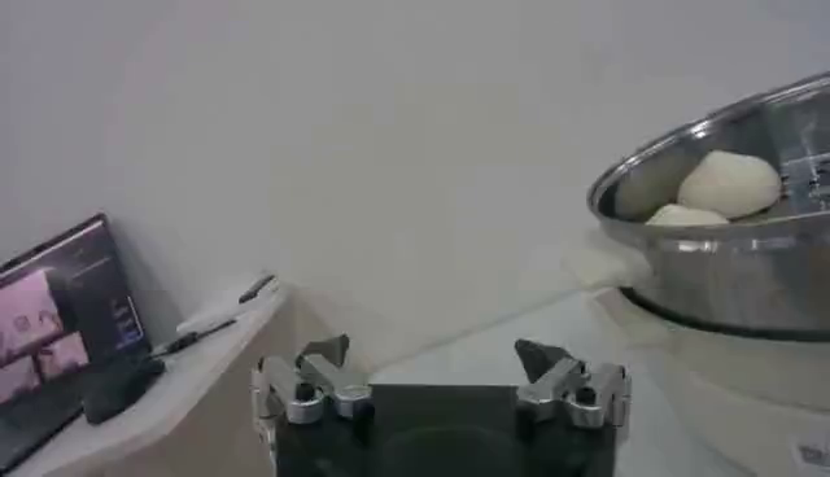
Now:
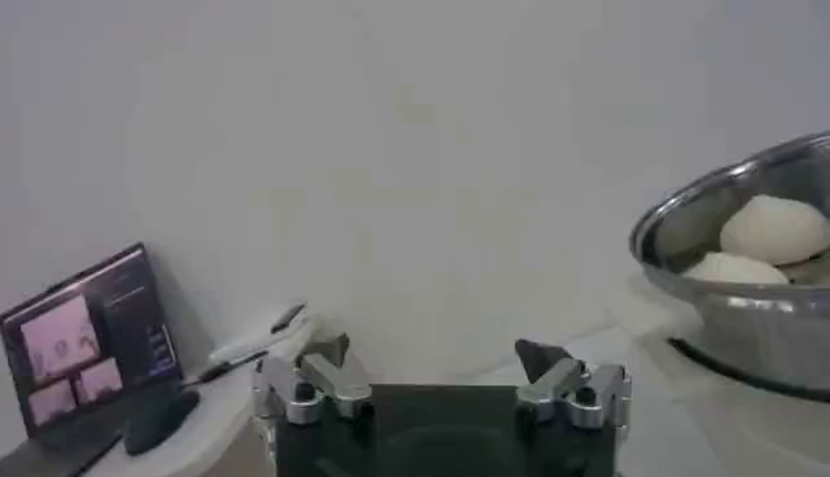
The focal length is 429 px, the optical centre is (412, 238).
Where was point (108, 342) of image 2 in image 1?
[71, 317]
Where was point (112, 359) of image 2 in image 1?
[76, 334]
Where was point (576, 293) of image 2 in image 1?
[544, 258]
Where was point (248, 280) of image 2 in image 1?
[215, 250]
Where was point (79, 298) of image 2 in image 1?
[39, 272]
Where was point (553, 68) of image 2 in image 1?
[521, 28]
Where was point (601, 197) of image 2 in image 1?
[569, 161]
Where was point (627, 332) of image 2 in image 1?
[581, 282]
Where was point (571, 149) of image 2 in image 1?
[539, 112]
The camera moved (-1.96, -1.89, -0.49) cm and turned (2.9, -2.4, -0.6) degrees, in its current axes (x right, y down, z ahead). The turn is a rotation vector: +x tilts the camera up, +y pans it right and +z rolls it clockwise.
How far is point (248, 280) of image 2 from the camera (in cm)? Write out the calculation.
Same point in image 1: (215, 250)
Lens distortion: small
Corrected for the turn = (215, 250) rotated by (-2.9, 2.4, 0.6) degrees = (236, 269)
Shift in x = 236 - 248 = -12 px
Pixels from centre = 236 - 412 = -176 px
Depth = (focal length · move right - pixels from centre · move ahead) / shift = (429 · (-1.96) - (-176) · (-0.49)) / (-12) = (-840.84 - 86.24) / (-12) = -927.08 / (-12) = 77.3 cm
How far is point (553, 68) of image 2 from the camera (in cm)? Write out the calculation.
Same point in image 1: (521, 28)
Lens distortion: small
Corrected for the turn = (521, 28) rotated by (-2.9, 2.4, 0.6) degrees = (540, 53)
Shift in y = 53 - 68 = -15 px
Pixels from centre = 53 - 238 = -185 px
Depth = (focal length · move down - pixels from centre · move ahead) / shift = (429 · (-1.89) - (-185) · (-0.49)) / (-15) = (-810.81 - 90.65) / (-15) = -901.46 / (-15) = 60.1 cm
